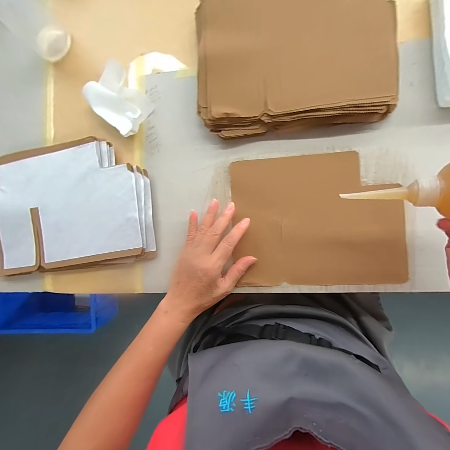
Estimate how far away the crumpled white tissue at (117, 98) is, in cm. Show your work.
Edges: (87, 82), (137, 132)
True span ≈ 11.4 cm
Apparent span = sqrt((137 - 87)^2 + (132 - 82)^2) = 71 px
Focal length ≈ 200 px
Depth = focal length * true span / apparent span = 200 * 11.4 / 71 = 32.1 cm
